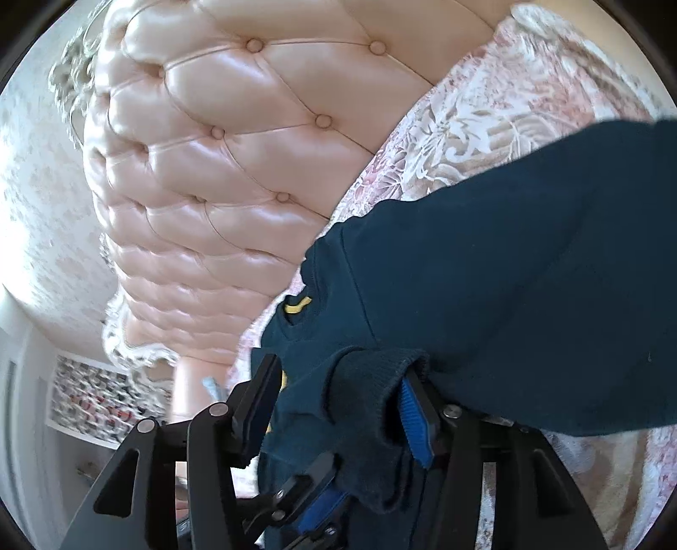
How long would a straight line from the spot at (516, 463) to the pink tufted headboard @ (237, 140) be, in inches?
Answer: around 15.3 in
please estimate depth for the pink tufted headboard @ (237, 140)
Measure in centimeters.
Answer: around 28.8 cm
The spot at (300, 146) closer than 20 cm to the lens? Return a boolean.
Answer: false
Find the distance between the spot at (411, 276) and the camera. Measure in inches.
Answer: around 5.0 in
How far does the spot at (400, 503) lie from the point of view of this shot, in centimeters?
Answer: around 8.2 cm
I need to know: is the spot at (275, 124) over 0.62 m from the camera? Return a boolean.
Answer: false
